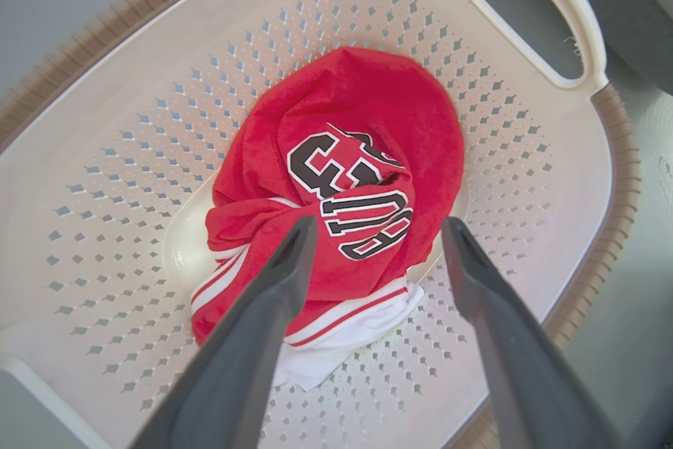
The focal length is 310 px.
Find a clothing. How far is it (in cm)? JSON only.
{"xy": [345, 157], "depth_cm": 22.0}
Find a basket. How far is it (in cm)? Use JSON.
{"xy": [92, 154], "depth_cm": 15.4}
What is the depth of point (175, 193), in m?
0.220
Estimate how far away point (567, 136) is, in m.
0.163
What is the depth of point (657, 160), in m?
0.339
